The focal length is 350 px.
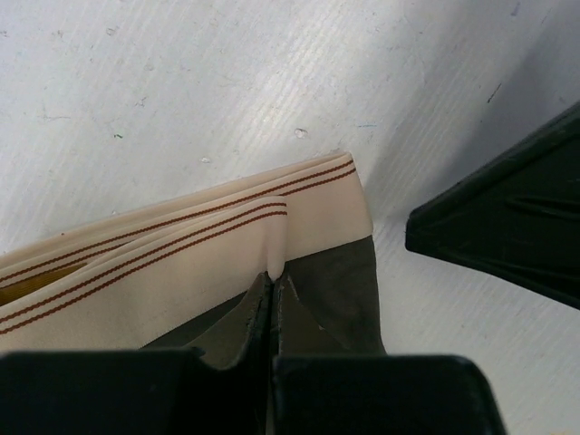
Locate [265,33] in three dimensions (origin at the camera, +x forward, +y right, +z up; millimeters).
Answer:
(140, -12, 75)

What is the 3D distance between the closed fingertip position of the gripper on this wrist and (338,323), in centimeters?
3.5

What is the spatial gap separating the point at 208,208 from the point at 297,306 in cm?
6.3

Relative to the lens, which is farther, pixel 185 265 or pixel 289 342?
pixel 185 265

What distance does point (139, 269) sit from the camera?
0.452ft

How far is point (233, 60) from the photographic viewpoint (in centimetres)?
14.1

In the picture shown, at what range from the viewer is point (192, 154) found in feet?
0.482

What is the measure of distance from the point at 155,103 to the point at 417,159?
0.366 feet

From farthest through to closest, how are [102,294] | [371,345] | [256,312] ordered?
[371,345] > [102,294] > [256,312]

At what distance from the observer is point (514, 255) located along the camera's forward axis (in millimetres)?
106

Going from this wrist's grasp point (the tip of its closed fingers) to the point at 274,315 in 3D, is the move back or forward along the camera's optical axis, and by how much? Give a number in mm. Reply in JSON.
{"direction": "back", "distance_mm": 49}

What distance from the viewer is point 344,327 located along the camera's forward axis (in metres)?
0.156

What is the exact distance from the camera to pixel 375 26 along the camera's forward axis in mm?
141

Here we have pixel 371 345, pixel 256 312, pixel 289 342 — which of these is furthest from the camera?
pixel 371 345

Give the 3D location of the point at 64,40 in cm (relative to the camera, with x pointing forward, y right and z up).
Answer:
(13.8, -9.1, 7.1)

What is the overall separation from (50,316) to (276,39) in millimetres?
137

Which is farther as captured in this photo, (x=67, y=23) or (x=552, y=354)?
(x=552, y=354)

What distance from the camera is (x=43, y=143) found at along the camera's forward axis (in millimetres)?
144

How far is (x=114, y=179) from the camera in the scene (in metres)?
0.147

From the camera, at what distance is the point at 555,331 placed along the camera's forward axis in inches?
6.55

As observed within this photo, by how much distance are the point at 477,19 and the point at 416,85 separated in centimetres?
3.6

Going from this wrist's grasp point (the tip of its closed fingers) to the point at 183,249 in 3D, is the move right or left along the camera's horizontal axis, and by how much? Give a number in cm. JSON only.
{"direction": "left", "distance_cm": 3.7}

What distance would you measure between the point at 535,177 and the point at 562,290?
3.4 centimetres

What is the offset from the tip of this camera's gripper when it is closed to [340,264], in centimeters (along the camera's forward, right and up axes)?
(0.5, 2.7, 0.6)

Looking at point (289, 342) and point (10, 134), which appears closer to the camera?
point (289, 342)

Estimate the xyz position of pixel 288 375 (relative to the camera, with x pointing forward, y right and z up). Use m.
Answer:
(0.033, -0.001, -0.014)

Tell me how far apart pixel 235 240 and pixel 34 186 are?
0.088m
